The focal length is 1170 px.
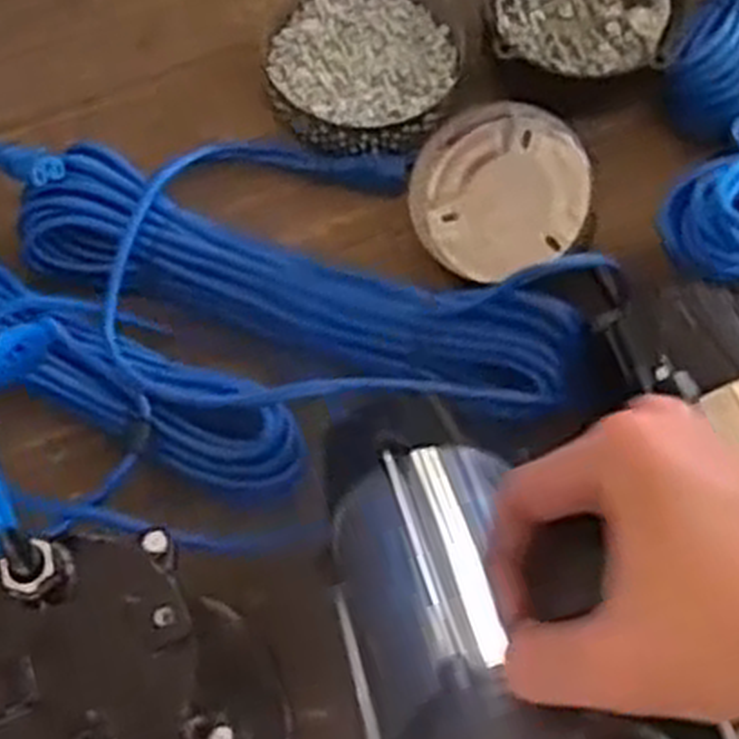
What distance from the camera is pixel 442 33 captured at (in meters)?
0.784

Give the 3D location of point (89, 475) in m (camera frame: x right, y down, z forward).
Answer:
(-0.164, 0.060, 0.688)

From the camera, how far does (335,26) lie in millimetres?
786

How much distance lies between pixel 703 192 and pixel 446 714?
350 millimetres

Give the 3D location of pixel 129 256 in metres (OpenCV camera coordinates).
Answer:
(-0.144, -0.068, 0.691)

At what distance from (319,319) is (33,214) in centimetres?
19.1

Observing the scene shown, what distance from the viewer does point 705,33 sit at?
0.786 m

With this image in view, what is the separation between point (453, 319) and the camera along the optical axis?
68.2 cm

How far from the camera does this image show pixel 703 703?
0.361 metres

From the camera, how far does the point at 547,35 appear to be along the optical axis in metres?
0.788

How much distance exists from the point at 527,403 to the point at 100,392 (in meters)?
0.241

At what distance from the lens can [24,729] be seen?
389 millimetres

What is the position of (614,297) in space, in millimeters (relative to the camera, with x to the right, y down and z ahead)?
(145, -45, 708)

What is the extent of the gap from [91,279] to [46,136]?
13.5 centimetres

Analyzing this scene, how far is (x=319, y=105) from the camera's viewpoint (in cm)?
76.6

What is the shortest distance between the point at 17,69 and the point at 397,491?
0.468m

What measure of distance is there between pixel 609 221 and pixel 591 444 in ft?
1.403

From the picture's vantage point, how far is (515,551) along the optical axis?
397 millimetres
